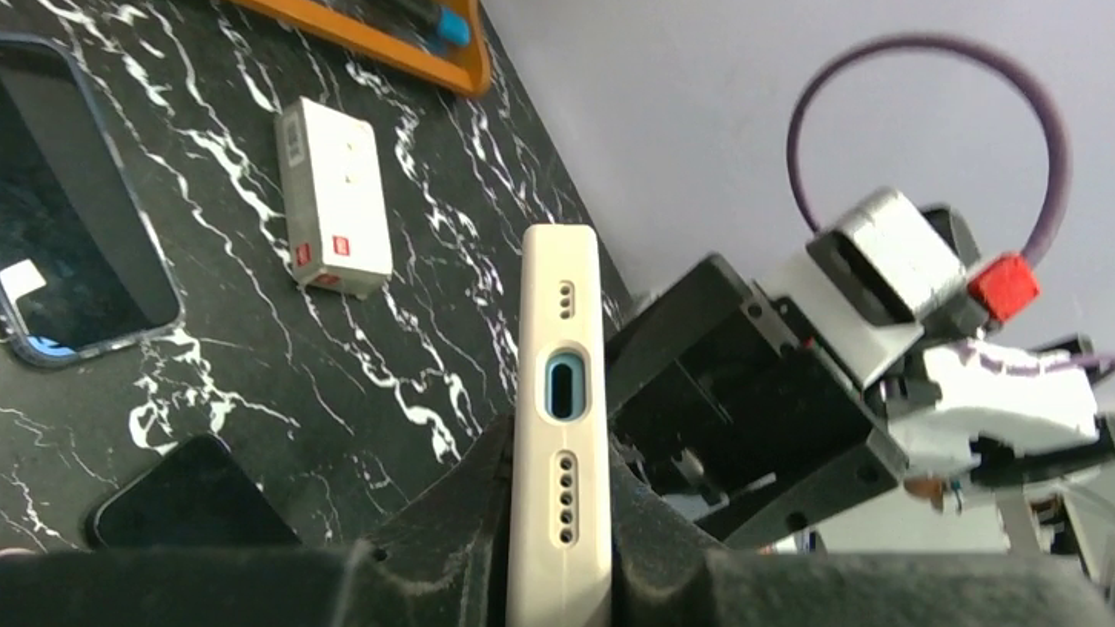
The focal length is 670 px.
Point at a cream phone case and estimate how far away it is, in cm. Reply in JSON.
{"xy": [558, 578], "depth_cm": 7.6}
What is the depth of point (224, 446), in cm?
34.5
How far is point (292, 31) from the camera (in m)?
0.462
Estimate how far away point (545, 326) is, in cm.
9.9
